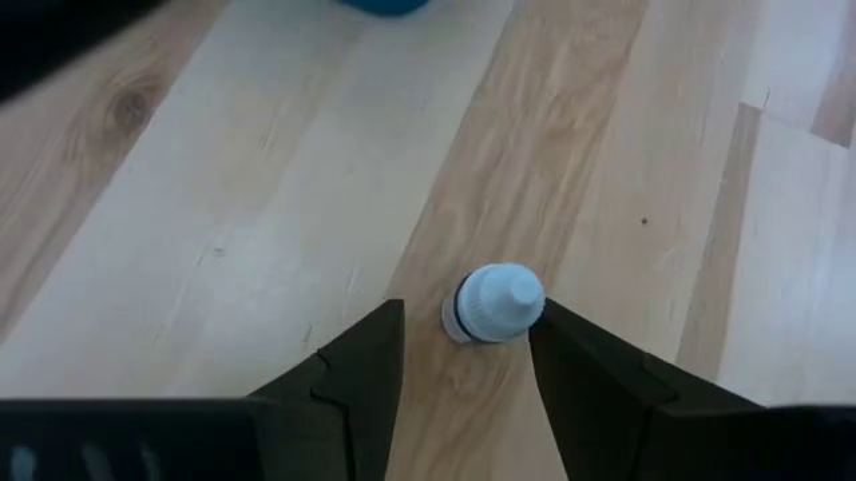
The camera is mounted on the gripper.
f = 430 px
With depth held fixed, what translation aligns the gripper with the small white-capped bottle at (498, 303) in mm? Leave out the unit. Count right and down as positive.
(5, -9)
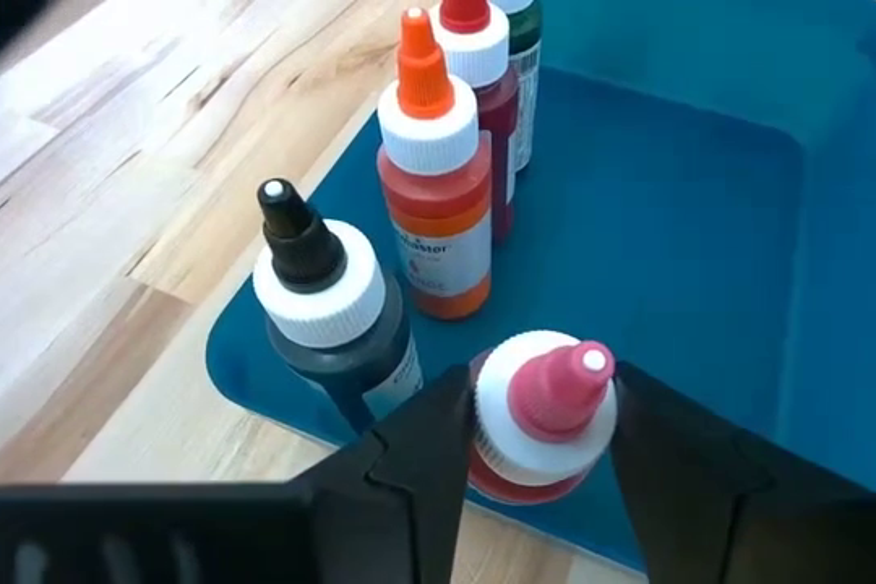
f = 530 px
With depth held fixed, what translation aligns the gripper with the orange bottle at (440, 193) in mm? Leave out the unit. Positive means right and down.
(-26, -32)
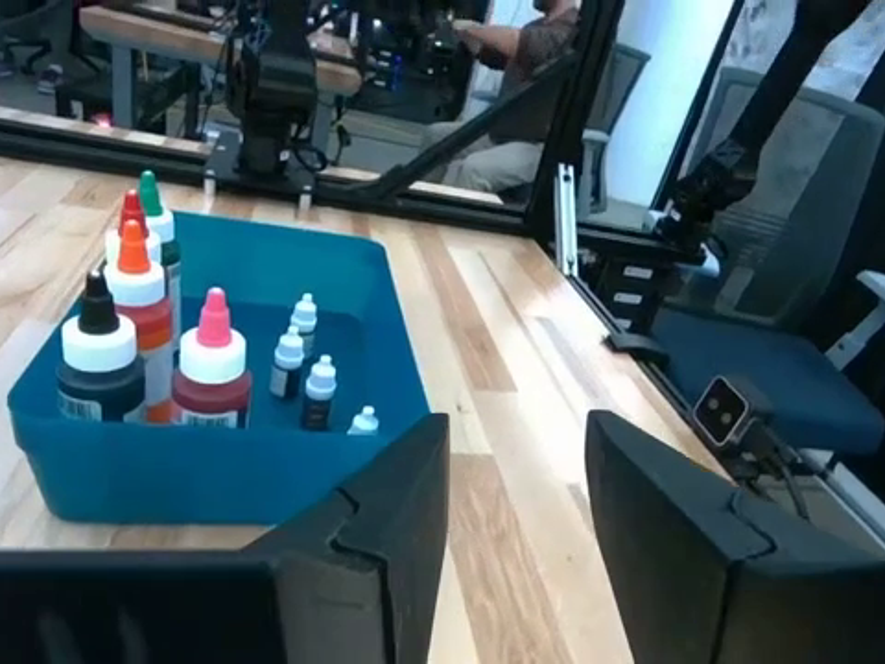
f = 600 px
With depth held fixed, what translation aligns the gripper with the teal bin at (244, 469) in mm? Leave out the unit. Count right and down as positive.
(-117, 100)
